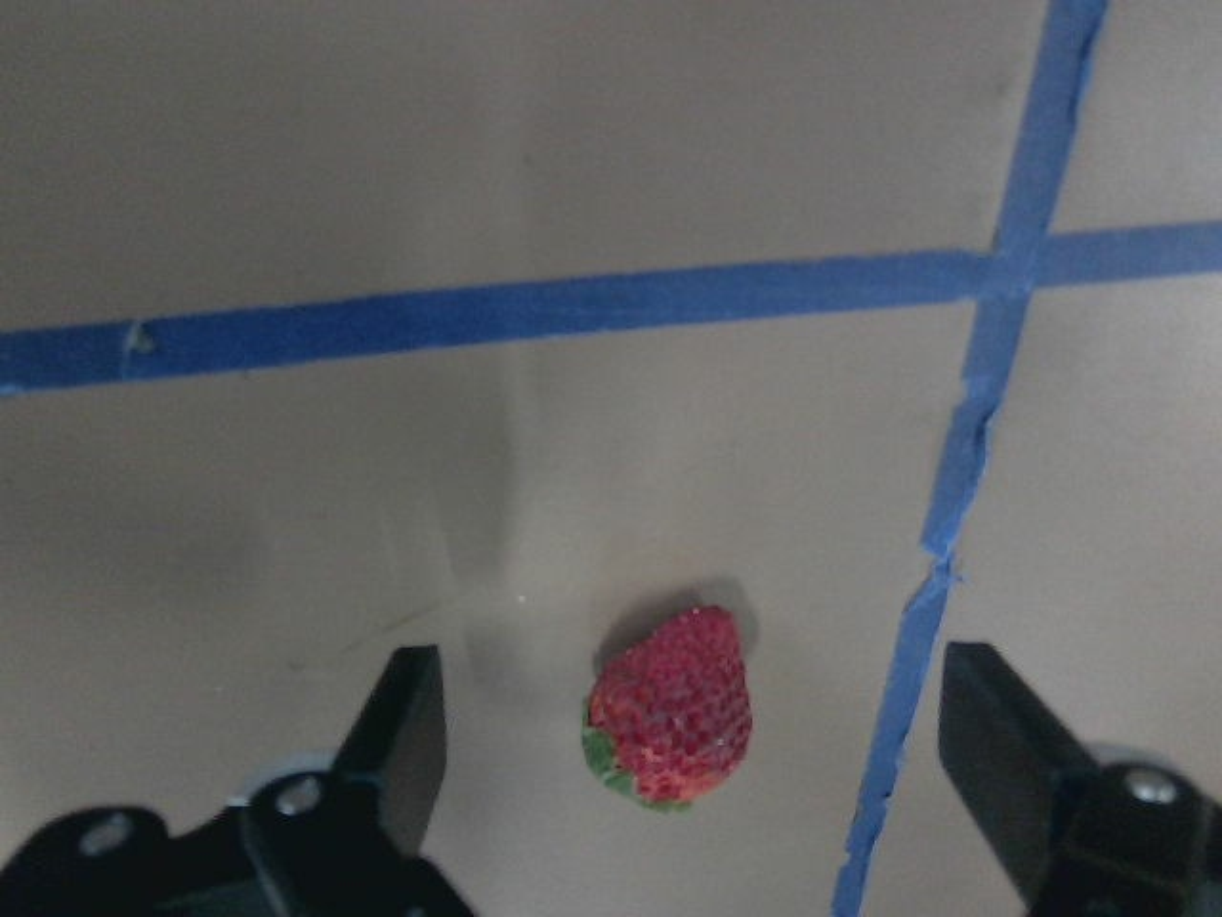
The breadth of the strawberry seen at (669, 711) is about 4 cm.
